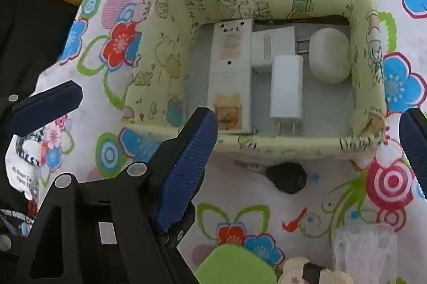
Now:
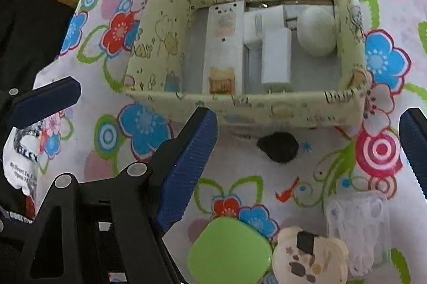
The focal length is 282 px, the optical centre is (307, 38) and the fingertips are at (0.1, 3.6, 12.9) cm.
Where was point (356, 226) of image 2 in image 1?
[363, 259]
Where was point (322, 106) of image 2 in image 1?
[335, 152]
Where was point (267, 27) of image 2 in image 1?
[277, 51]
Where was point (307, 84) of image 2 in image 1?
[318, 114]
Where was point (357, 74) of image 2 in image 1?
[375, 119]
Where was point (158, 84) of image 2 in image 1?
[159, 112]
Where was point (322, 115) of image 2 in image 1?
[334, 154]
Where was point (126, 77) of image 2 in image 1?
[125, 107]
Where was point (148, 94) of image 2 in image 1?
[149, 129]
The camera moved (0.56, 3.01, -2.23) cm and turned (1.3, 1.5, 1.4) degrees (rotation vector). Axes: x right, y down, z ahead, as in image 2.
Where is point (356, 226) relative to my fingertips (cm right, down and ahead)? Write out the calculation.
Match in image 1: (363, 259)
Lens distortion: too large to triangulate
Estimated depth ≈ 20.4 cm
Right of the camera ≈ 4.3 cm
Down from the camera ≈ 16.6 cm
Offset = (right, down, depth) - fingertips = (4.3, 16.6, 20.4) - (0.1, 3.6, 12.9) = (4.2, 13.0, 7.5) cm
Between the fingers? no
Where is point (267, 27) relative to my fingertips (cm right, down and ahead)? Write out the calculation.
Match in image 1: (277, 51)
Lens distortion: small
With the camera's turn undone = (277, 51) rotated by (-1.3, -1.5, -1.4) degrees = (270, 58)
Shift in y = 58 - 27 = 31 px
Pixels from centre = 58 - 38 = 20 px
Depth = (focal length * move down - pixels from centre * move ahead) / shift = (282 * 3.01 - 20 * (-2.23)) / 31 = (848.82 - (-44.6)) / 31 = 893.42 / 31 = 28.8 cm
Right of the camera = (x - centre x) * depth / focal length = (267 - 307) * 28.8 / 282 = -4.1 cm
Down from the camera = (y - centre y) * depth / focal length = (27 - 38) * 28.8 / 282 = -1.1 cm
Offset = (right, down, depth) - fingertips = (-4.1, -1.1, 28.8) - (0.1, 3.6, 12.9) = (-4.2, -4.7, 15.9) cm
Between the fingers? no
